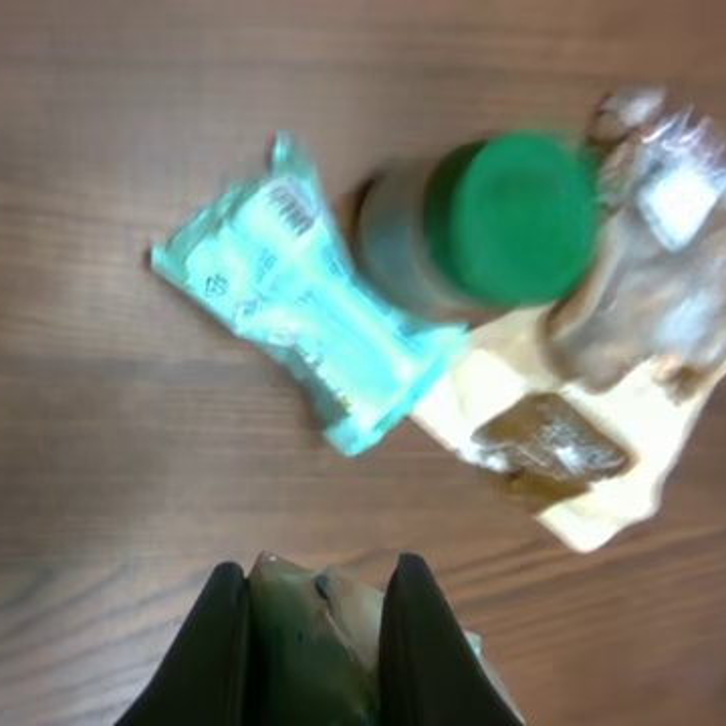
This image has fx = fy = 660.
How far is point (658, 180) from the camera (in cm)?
32.3
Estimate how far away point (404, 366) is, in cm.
28.4
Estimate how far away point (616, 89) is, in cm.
35.0
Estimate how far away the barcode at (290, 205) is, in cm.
27.9
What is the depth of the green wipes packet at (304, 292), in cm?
28.2
